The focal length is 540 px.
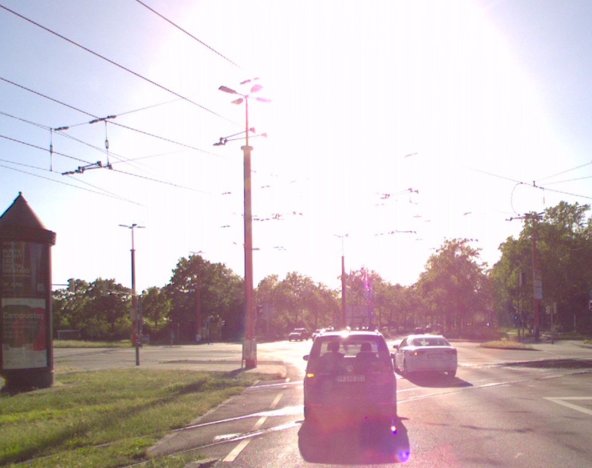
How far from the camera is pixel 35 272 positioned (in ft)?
52.7

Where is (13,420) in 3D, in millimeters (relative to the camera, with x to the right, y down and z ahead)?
(-5041, 3384, 10217)

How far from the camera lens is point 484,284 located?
7289 cm

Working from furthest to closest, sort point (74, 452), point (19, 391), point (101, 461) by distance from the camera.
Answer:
point (19, 391), point (74, 452), point (101, 461)

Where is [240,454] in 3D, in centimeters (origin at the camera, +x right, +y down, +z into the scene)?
(-68, 278, 673)

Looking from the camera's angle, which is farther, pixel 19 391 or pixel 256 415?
pixel 19 391

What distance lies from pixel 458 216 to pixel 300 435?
16939 millimetres

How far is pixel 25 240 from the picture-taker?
15959 mm

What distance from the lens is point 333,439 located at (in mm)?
7725

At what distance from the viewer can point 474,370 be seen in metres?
19.9

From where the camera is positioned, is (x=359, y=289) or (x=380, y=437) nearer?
(x=380, y=437)

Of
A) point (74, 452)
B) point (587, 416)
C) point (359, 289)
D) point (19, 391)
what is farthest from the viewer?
point (359, 289)

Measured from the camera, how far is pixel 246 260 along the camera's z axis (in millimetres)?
25484

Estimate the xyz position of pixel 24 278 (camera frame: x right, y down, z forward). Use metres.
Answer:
(-7.18, 1.30, 15.84)

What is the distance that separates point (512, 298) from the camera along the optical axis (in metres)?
68.8

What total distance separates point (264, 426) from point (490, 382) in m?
9.72

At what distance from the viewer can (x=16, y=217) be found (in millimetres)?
16273

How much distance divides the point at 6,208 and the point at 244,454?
41.0 feet

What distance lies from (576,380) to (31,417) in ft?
48.7

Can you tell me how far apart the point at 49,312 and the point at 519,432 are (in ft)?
44.1

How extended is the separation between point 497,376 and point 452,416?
965 centimetres

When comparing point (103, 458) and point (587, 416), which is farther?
point (587, 416)

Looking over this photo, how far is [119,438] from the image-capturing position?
27.4 feet
